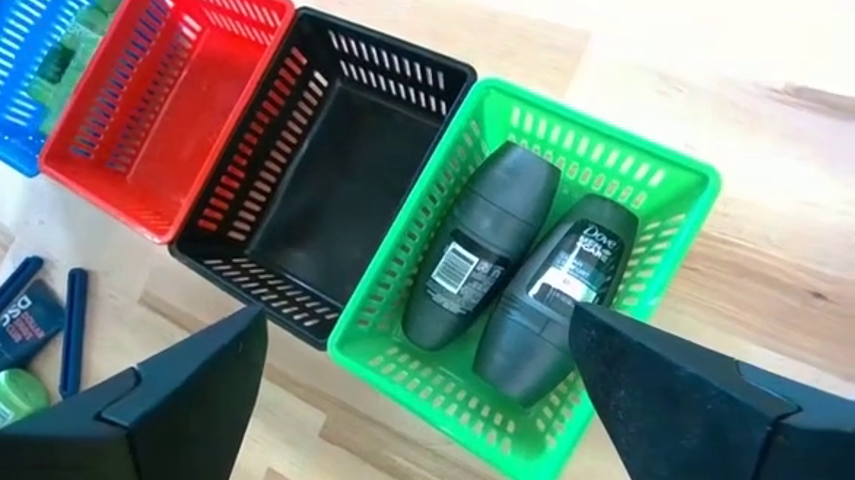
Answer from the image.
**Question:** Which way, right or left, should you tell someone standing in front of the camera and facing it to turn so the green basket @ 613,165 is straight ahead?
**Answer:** left

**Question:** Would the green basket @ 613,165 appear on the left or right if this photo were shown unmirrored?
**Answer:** right

